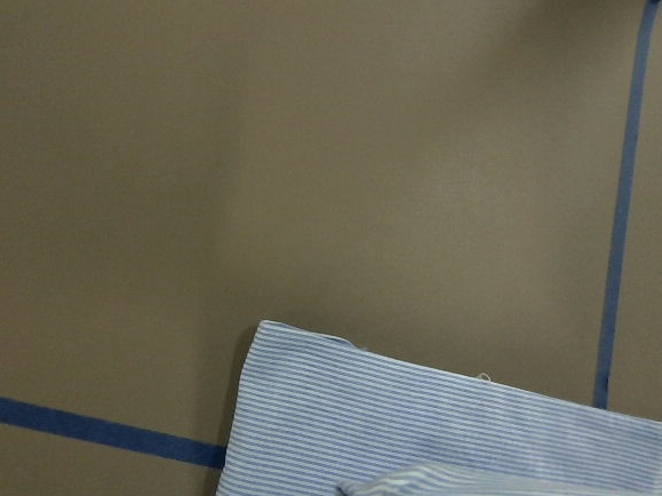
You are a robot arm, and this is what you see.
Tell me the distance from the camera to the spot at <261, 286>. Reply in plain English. Maybe 26 centimeters.
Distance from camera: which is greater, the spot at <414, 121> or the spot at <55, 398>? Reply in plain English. It's the spot at <414, 121>.
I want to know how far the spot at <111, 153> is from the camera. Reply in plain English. 25 centimeters.
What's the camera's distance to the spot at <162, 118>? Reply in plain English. 26 centimeters from the camera.
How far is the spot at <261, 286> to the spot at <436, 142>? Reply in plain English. About 13 centimeters.
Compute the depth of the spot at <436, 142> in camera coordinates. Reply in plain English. That's 30 centimeters.
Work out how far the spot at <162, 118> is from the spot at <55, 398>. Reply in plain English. About 14 centimeters, straight-line.
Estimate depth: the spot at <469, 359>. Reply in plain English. About 29 centimeters.
